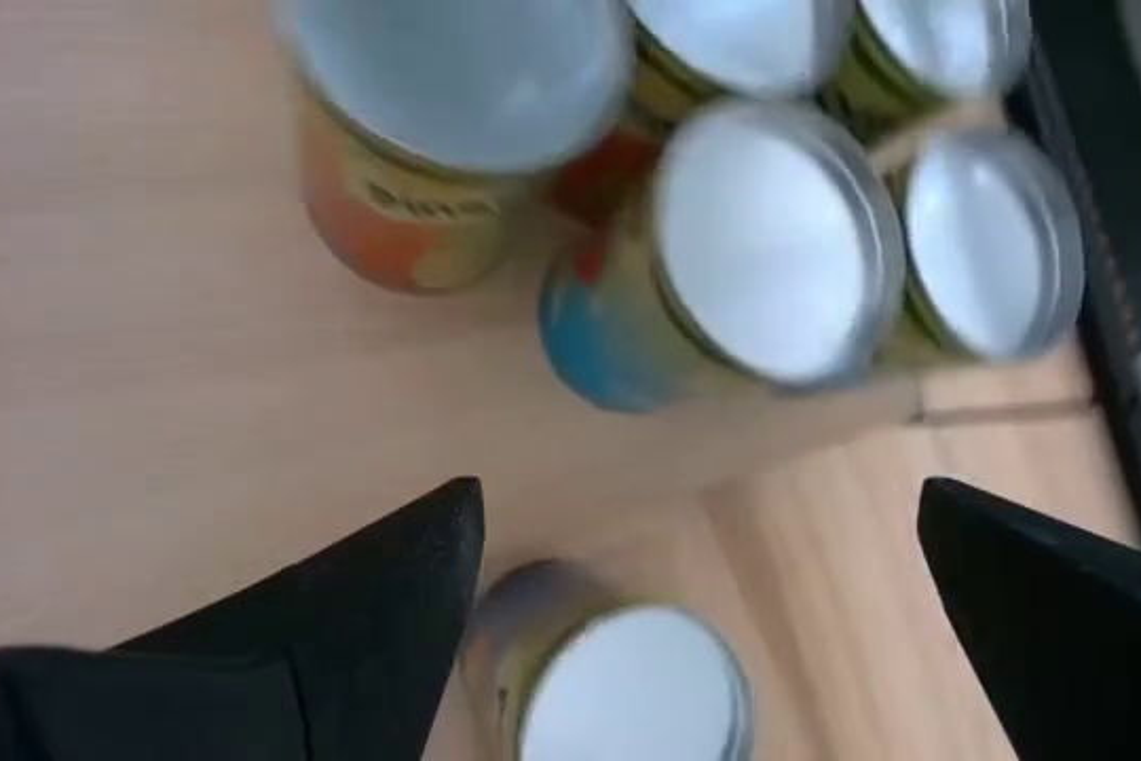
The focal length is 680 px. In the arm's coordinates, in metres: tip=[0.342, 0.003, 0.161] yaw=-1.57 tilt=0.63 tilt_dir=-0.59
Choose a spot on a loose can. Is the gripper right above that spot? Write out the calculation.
Loose can: at (620, 688)
Spot straight below the gripper: (532, 495)
Gap right in the picture ≈ 0.017 m
Gap up in the picture ≈ -0.053 m
Picture right, in the arm's axes = (cos(yaw), sin(yaw)) = (cos(-1.57), sin(-1.57)) = (0.001, -1.000)
Picture up, in the arm's axes = (-sin(yaw), cos(yaw)) = (1.000, 0.001)
Move = gap right × picture right + gap up × picture up = 0.017 × (0.001, -1.000) + (-0.053) × (1.000, 0.001) = (-0.053, -0.017) m
New position = tip + move = (0.342, 0.003) + (-0.053, -0.017) = (0.289, -0.014) m
Distance to move = √((-0.053)² + (-0.017)²) = 0.056 m
Lined up (within 0.02 m)? 0.056 ≥ 0.02, so no
